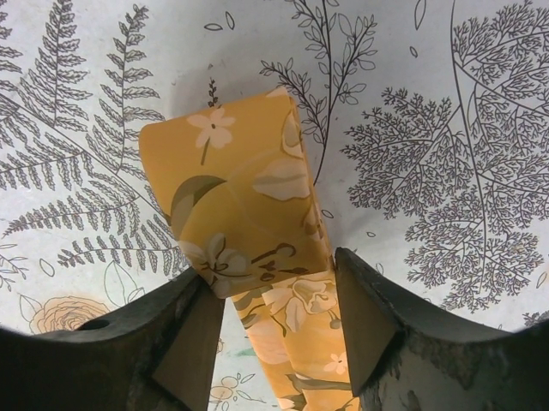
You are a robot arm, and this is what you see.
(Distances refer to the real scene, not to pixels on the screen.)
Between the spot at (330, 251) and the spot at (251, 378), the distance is 9.0cm.
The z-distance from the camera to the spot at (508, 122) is 13.2cm.
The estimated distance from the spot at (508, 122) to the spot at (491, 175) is 2.1cm.
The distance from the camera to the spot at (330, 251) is 15.4cm.
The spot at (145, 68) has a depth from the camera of 11.8cm.
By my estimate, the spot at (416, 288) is 16.9cm from the camera.
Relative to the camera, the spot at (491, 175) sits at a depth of 14.2cm.
